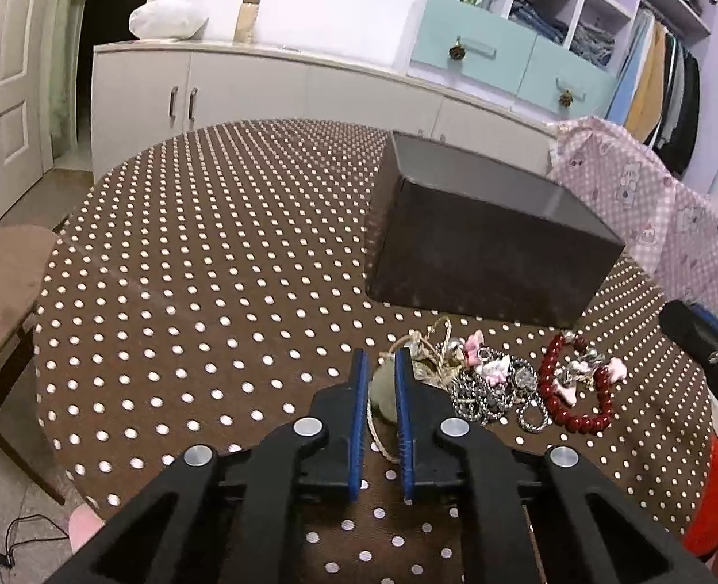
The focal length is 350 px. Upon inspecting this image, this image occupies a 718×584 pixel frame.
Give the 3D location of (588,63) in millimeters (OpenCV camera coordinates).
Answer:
(771, -770, 828)

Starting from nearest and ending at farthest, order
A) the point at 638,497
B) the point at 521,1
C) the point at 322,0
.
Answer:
1. the point at 638,497
2. the point at 521,1
3. the point at 322,0

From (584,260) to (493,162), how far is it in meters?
0.096

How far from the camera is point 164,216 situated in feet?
0.650

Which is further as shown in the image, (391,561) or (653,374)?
(653,374)

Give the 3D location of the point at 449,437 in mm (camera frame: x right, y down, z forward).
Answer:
(20, 34, 75)

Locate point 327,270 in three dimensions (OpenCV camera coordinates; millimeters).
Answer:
(-17, -12, 196)

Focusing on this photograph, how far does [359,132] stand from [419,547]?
461 millimetres

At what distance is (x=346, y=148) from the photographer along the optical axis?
0.375 meters

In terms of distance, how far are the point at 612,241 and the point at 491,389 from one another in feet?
0.368

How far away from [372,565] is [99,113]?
4.377 ft

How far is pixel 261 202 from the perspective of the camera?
0.237m

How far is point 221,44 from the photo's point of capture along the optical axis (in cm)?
85.3

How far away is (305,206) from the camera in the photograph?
24.7 cm

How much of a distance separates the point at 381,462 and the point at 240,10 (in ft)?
4.664

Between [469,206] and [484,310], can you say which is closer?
[469,206]

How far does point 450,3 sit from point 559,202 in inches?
38.60

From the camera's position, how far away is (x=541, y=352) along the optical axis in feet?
0.592

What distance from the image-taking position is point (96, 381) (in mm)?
107

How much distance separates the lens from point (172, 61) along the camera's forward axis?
2.536 feet

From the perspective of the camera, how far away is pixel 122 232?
0.175 m

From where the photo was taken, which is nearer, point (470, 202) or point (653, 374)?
point (470, 202)

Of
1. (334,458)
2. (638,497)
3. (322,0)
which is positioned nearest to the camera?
(334,458)
